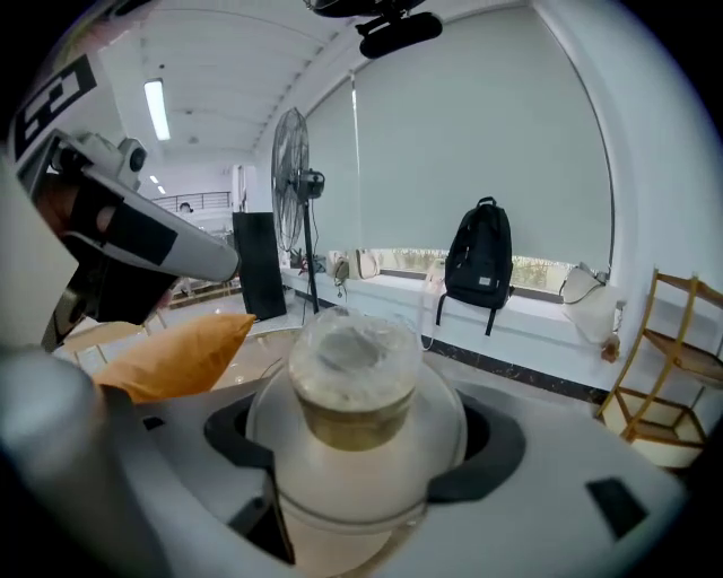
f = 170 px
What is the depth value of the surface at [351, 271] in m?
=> 1.30 m
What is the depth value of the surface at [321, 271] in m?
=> 1.69 m
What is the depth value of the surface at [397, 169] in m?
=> 1.01 m
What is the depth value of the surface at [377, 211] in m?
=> 1.22 m
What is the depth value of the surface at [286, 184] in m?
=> 0.77 m
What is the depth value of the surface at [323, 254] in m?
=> 1.80 m
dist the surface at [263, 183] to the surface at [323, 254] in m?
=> 2.02 m
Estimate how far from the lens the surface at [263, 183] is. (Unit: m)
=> 2.39 m
